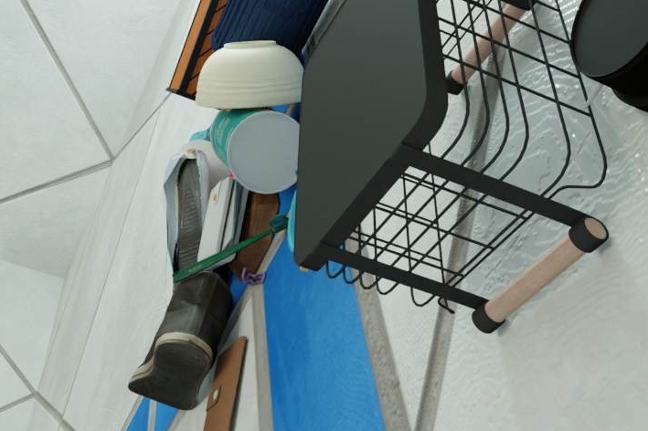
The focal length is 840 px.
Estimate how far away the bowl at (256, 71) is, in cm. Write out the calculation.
Opposite edges: (198, 78), (303, 71)
Physical size across the view ≈ 13.5 cm
Size in pixels = √((303 - 198)² + (78 - 71)²) = 105 px
Distance from the camera = focal length × physical size / size in pixels = 840 × 13.5 / 105 = 108.0 cm
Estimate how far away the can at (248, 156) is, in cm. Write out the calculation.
Opposite edges: (208, 136), (299, 136)
Physical size across the view ≈ 11.5 cm
Size in pixels = 299 - 208 = 91 px
Distance from the camera = focal length × physical size / size in pixels = 840 × 11.5 / 91 = 106.2 cm
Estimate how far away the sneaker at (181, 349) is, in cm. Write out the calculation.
Opposite edges: (213, 271), (159, 402)
Physical size across the view ≈ 18.7 cm
Size in pixels = √((213 - 159)² + (402 - 271)²) = 142 px
Distance from the camera = focal length × physical size / size in pixels = 840 × 18.7 / 142 = 110.6 cm
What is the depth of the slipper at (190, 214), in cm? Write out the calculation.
Opposite edges: (215, 155), (172, 273)
Physical size across the view ≈ 17.9 cm
Size in pixels = √((215 - 172)² + (273 - 155)²) = 126 px
Distance from the camera = focal length × physical size / size in pixels = 840 × 17.9 / 126 = 119.3 cm
